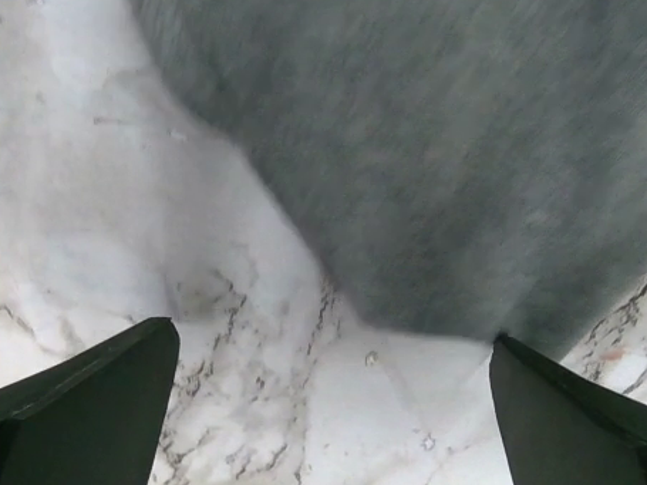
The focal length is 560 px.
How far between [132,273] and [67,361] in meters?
0.042

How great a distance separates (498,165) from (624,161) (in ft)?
0.087

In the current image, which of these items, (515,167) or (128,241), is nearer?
(515,167)

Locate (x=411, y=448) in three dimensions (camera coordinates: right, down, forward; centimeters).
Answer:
(3.0, 7.0, 18.3)

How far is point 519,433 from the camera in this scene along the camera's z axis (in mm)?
126

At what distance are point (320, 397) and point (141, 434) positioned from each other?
62 mm

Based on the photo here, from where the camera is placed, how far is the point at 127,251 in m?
0.145

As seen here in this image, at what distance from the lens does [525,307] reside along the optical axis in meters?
0.141

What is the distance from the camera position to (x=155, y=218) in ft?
0.455

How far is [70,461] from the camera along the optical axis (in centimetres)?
9.4

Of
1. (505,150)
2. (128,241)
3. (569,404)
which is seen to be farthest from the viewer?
(128,241)

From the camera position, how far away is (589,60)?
10.8 cm

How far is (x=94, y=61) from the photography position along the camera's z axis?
0.388 feet

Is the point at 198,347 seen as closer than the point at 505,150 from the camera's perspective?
No

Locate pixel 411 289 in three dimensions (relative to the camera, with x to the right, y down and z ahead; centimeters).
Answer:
(2.3, 1.2, 14.3)

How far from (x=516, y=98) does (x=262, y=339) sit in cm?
9.2

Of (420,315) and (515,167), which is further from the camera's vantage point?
(420,315)

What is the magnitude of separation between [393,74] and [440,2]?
1.6cm

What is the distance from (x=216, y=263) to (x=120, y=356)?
3.9 cm

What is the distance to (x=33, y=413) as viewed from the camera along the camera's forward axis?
0.274 feet

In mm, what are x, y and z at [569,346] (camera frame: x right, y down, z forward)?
(69, 29, 151)

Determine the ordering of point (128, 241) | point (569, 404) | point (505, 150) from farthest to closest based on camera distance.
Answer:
point (128, 241)
point (505, 150)
point (569, 404)

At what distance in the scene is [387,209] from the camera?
13.2cm
